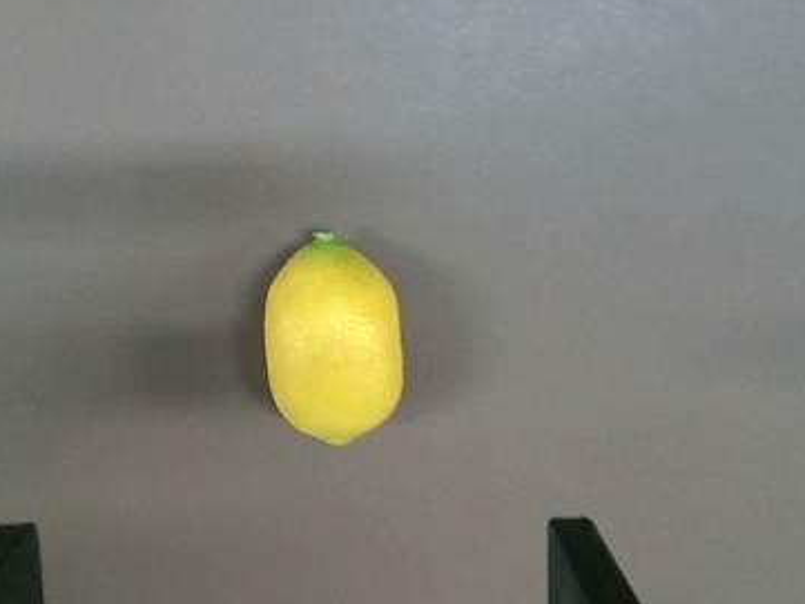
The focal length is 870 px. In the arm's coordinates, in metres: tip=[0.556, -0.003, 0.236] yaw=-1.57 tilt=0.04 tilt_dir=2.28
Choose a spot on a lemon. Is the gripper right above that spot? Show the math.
Lemon: at (331, 313)
Spot straight below the gripper: (336, 300)
Error right in the image ~ -0.003 m
Error up in the image ~ -0.005 m
Image right, in the arm's axes = (cos(yaw), sin(yaw)) = (cos(-1.57), sin(-1.57)) = (0.001, -1.000)
Image up, in the arm's axes = (-sin(yaw), cos(yaw)) = (1.000, 0.001)
Move = error right * image right + error up * image up = -0.003 * (0.001, -1.000) + (-0.005) * (1.000, 0.001) = (-0.005, 0.003) m
Target = tip + move = (0.556, -0.003) + (-0.005, 0.003) = (0.551, 0.000) m
Distance to move = sqrt((-0.005)**2 + 0.003**2) = 0.006 m
Lined up (within 0.02 m)? 0.006 < 0.02, so yes
